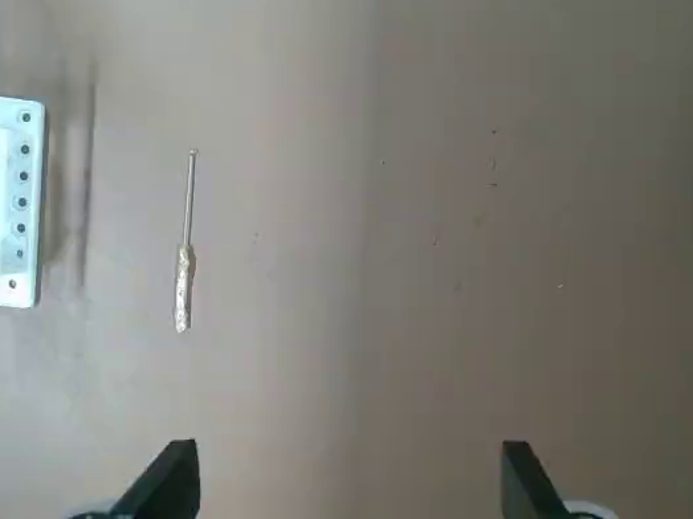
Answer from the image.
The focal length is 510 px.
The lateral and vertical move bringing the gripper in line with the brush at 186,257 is 204 mm left and 19 mm up.
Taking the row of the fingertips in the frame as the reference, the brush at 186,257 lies above it.
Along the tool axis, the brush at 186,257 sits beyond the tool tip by 400 mm.
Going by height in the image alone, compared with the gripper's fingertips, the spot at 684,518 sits lower.
